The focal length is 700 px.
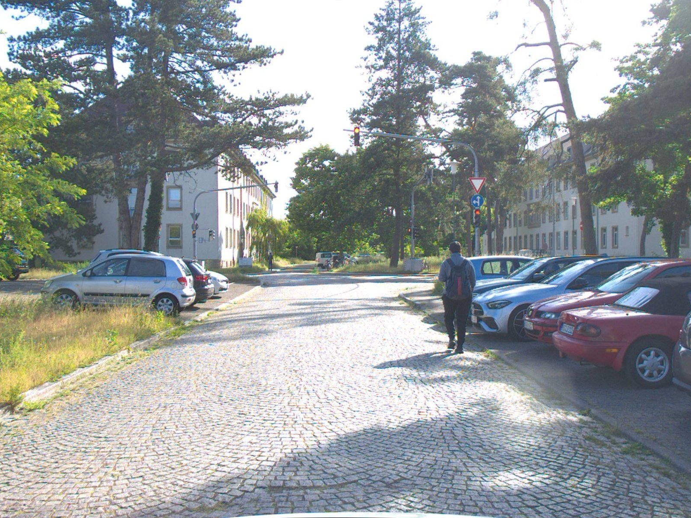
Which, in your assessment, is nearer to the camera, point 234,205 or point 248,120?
point 248,120

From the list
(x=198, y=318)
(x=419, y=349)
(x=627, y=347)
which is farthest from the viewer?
(x=198, y=318)

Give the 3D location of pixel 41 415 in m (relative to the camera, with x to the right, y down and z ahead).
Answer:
(-3.11, 1.53, 7.10)

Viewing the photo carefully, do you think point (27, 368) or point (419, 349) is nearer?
point (27, 368)

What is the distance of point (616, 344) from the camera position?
836 centimetres

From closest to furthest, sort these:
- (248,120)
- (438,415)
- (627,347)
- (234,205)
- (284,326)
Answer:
(438,415) → (627,347) → (284,326) → (248,120) → (234,205)

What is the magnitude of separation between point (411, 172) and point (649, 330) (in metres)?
48.7

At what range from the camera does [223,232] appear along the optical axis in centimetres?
6896

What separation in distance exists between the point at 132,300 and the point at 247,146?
20.9 meters

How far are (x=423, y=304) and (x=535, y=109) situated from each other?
66.0 feet

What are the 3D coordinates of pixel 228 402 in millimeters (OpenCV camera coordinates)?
(-1244, 1444, 7377)

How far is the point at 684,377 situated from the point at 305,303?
1600cm

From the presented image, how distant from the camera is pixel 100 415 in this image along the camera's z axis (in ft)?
22.6

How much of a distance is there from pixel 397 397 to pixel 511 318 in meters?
5.92

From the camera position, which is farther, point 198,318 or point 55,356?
point 198,318

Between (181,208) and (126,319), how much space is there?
2096 inches

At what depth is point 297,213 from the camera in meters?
74.6

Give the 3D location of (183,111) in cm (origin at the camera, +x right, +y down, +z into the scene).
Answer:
(-885, -771, 3800)

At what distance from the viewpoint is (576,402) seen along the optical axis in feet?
25.5

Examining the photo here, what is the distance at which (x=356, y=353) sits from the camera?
35.8 ft

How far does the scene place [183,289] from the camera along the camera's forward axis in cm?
1745

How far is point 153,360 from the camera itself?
34.6 ft

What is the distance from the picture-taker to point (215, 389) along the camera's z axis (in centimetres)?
802
